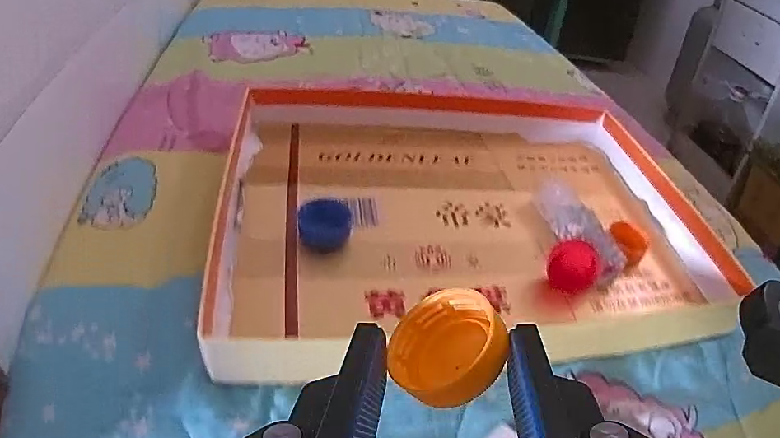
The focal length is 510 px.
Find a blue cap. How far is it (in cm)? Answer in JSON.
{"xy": [324, 221], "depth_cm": 27.3}
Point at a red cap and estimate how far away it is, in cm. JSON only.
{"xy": [573, 267], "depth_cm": 27.7}
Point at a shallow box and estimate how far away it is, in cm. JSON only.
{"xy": [405, 226], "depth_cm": 29.9}
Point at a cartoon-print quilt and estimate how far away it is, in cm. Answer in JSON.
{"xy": [131, 384], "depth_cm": 18.3}
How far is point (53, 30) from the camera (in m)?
0.226
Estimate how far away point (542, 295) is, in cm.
27.9
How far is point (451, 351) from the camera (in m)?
0.118
